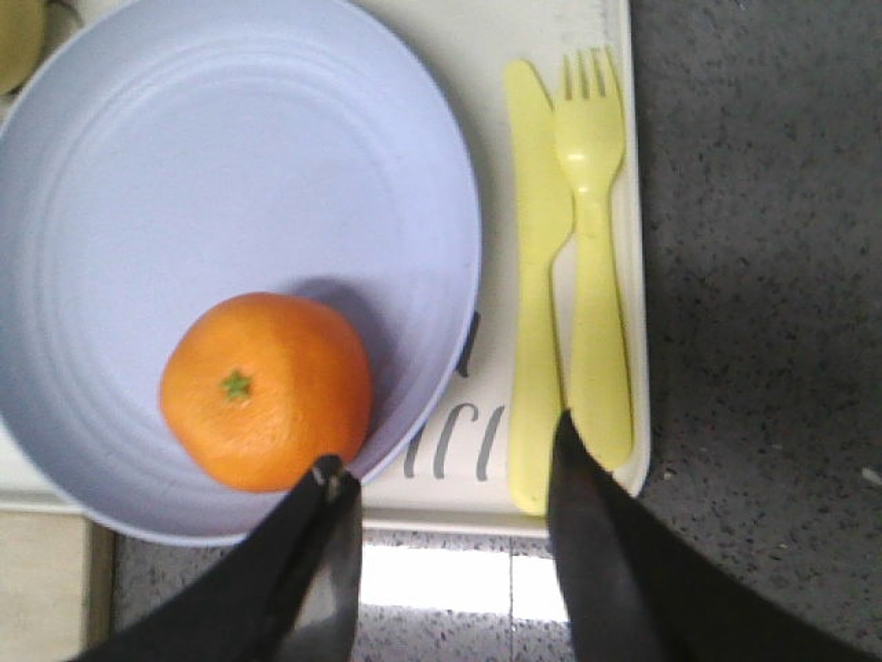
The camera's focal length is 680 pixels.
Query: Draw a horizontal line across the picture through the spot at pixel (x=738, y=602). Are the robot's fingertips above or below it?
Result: Above.
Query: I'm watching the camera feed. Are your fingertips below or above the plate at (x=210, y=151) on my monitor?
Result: Below.
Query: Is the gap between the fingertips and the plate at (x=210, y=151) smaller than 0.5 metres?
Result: Yes.
